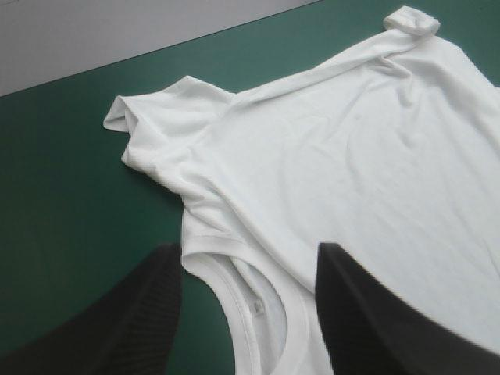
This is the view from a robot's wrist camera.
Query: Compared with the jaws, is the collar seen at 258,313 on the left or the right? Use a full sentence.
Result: Horizontally, the collar seen at 258,313 is offset from the gripper to the right.
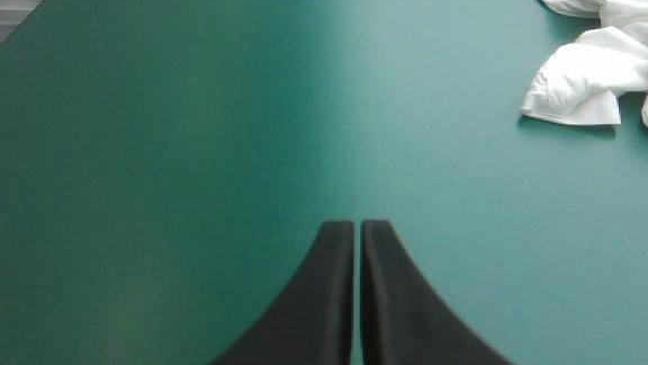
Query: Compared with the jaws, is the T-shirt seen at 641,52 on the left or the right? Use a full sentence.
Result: Horizontally, the T-shirt seen at 641,52 is offset from the gripper to the right.
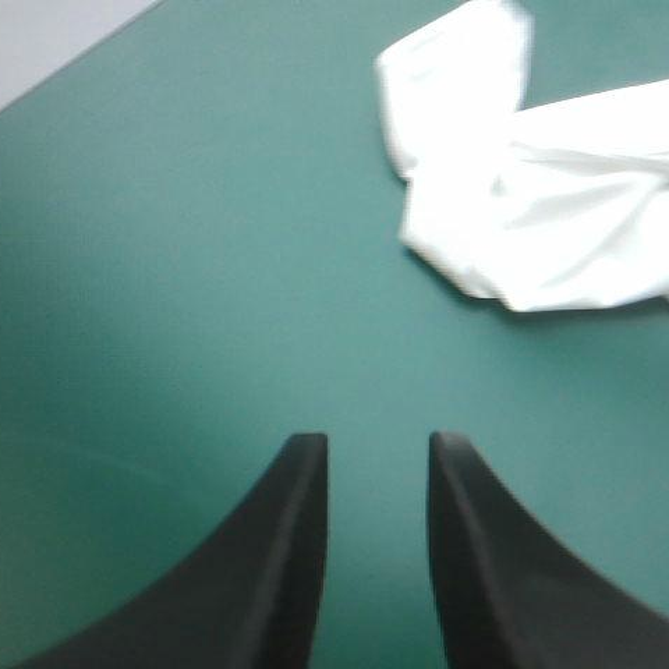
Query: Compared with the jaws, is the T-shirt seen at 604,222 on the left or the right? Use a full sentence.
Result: Horizontally, the T-shirt seen at 604,222 is offset from the gripper to the right.
